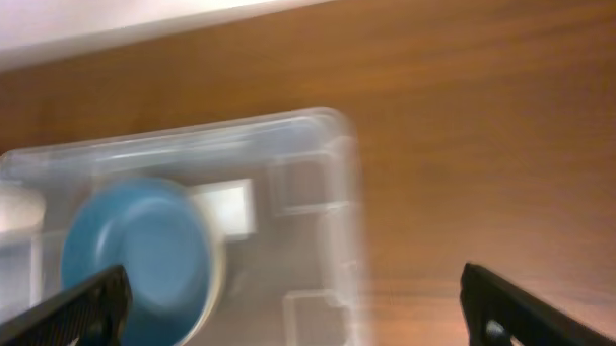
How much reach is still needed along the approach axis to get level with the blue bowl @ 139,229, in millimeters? about 287mm
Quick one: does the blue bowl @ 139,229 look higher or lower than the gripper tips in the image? higher
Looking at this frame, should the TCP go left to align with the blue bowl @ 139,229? yes
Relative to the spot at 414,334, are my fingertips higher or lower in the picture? higher
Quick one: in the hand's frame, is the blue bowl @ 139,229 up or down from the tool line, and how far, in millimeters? down: 192mm
